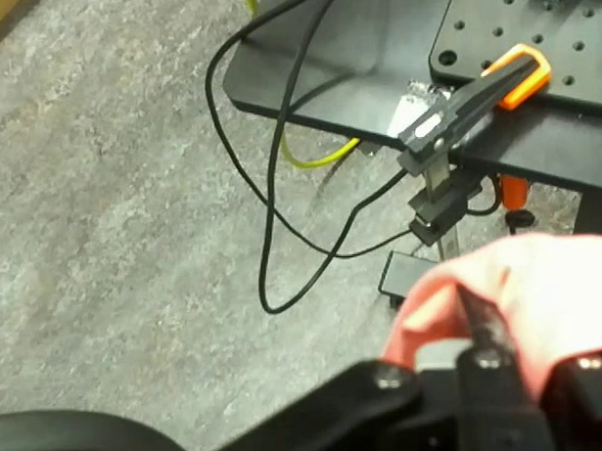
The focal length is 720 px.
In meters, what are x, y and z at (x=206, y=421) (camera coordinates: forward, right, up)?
(1.239, -0.161, -0.336)

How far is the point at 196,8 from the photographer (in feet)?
5.394

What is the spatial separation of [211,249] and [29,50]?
72.7 cm

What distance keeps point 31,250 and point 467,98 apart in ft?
4.094

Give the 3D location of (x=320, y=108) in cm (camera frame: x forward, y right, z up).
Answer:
(50.1, 1.4, 8.2)

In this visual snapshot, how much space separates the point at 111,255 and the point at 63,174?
9.38 inches

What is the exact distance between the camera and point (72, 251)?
146.2 centimetres

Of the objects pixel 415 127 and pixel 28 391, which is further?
pixel 28 391

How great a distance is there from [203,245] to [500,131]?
3.279ft

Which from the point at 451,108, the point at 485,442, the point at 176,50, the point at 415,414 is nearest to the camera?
the point at 485,442

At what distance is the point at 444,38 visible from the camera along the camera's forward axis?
474 millimetres

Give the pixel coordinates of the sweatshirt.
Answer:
(575, 283)

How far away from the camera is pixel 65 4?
175.5cm

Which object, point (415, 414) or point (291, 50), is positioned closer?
point (415, 414)

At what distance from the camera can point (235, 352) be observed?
1.281m

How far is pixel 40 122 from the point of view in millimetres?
1625

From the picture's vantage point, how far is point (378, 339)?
1218mm

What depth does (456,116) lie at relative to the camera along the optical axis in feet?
1.376
